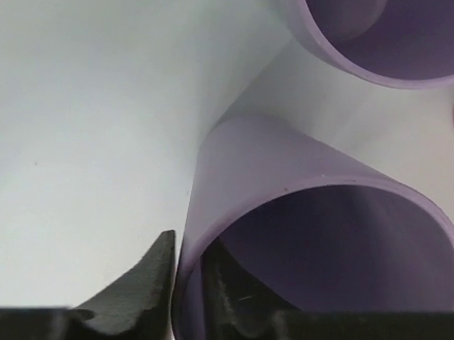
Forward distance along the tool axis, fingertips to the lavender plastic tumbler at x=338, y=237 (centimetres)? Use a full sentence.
The remaining forward travel before the fingers are even with the lavender plastic tumbler at x=338, y=237 is 1.2 centimetres.

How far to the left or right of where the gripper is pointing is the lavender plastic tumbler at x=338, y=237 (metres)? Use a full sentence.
The arm's lateral step to align the jaws with the lavender plastic tumbler at x=338, y=237 is 0.064 metres right.

